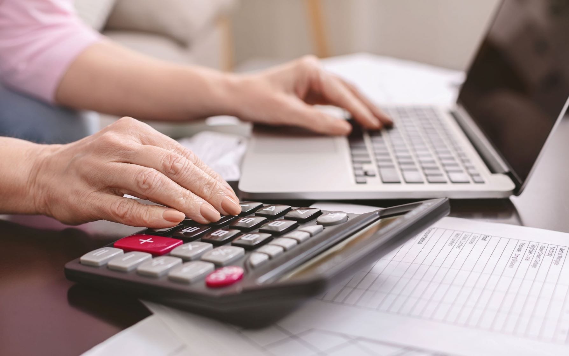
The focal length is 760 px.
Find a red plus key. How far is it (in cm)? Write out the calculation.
Position in the image: (148, 244)
Opposite edges: (114, 242), (182, 242)
Size in pixels = 182 − 114 = 68 px
True size ≈ 3.4 cm
Depth = focal length × true size ÷ size in pixels = 760 × 3.4 ÷ 68 = 38.0 cm
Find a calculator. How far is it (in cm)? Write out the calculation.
Position in the image: (252, 259)
Opposite edges: (70, 278), (446, 213)
Size in pixels = √((446 − 70)² + (278 − 213)²) = 382 px
True size ≈ 17.7 cm
Depth = focal length × true size ÷ size in pixels = 760 × 17.7 ÷ 382 = 35.2 cm
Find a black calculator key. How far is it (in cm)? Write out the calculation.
Position in the image: (252, 239)
Opposite edges: (231, 244), (272, 236)
Size in pixels = √((272 − 231)² + (244 − 236)²) = 42 px
True size ≈ 2.0 cm
Depth = focal length × true size ÷ size in pixels = 760 × 2.0 ÷ 42 = 36.2 cm
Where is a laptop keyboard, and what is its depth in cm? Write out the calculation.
Position in the image: (410, 151)
Opposite edges: (349, 145), (470, 160)
Size in pixels = √((470 − 349)² + (160 − 145)²) = 122 px
True size ≈ 8.9 cm
Depth = focal length × true size ÷ size in pixels = 760 × 8.9 ÷ 122 = 55.4 cm
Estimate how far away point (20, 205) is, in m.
0.456
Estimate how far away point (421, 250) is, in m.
0.407
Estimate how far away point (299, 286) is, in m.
0.308
